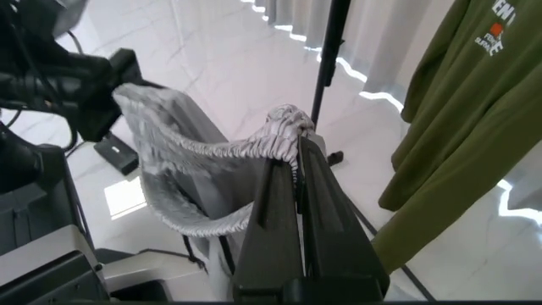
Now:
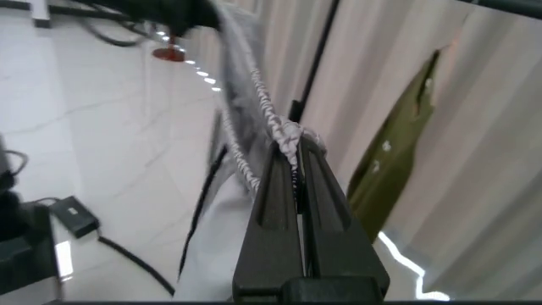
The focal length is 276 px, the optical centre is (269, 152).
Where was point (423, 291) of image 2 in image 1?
[509, 207]
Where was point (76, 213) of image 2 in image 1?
[119, 150]
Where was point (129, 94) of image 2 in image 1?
[154, 19]
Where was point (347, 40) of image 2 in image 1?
out of view
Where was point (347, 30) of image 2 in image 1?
out of view
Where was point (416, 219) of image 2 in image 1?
hidden
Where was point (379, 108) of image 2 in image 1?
out of view
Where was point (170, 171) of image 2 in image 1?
[207, 97]
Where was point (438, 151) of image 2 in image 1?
out of view
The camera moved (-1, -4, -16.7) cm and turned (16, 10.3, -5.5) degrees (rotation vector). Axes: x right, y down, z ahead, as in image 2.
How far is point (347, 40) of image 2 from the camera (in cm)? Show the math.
Same point in image 1: out of view, so can't triangulate
Depth by eye ~ 137.3 cm
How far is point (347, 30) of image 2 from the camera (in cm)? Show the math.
Same point in image 1: out of view, so can't triangulate
Depth by eye ~ 136.1 cm
